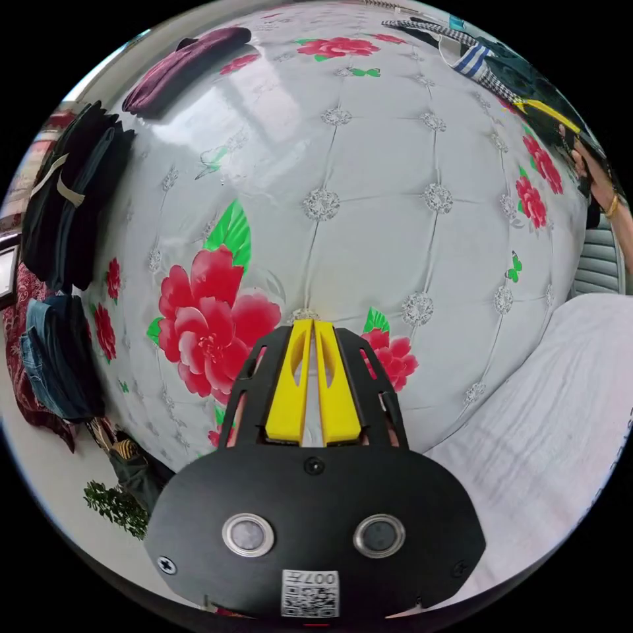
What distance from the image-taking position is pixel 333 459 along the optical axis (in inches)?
1.87
